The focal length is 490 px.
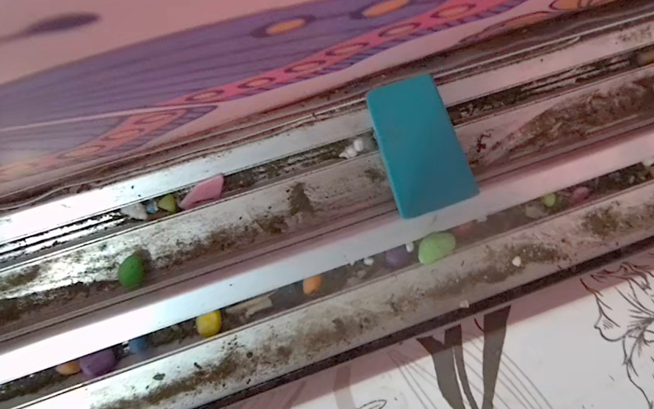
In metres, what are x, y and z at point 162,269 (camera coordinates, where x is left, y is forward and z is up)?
(0.053, 0.194, -0.020)

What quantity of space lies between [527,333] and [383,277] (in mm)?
56

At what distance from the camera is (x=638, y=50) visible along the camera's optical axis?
17.3 cm

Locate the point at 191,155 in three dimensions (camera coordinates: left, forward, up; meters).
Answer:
(0.044, 0.189, 0.017)

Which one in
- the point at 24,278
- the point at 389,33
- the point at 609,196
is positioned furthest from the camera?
the point at 24,278

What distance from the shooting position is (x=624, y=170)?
0.558ft

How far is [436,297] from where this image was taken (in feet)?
0.571

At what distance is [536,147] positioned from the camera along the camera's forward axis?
17.7 cm

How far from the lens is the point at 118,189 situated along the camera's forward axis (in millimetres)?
189

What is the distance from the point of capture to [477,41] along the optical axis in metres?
0.172

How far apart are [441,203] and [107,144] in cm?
10.4

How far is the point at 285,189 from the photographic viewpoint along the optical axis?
0.624 ft

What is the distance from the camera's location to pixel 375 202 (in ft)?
0.612

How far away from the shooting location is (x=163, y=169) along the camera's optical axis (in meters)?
0.189

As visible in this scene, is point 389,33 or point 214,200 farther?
point 214,200

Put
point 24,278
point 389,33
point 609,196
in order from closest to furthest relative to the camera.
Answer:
point 389,33 < point 609,196 < point 24,278

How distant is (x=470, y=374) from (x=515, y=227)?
2.04 inches

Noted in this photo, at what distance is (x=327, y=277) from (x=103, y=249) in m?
0.075

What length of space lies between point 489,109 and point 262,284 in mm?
102

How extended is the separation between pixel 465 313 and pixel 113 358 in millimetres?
118

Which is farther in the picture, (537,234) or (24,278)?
(24,278)

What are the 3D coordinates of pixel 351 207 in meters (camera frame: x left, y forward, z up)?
(-0.011, 0.187, -0.001)

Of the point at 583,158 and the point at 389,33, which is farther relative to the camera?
the point at 583,158
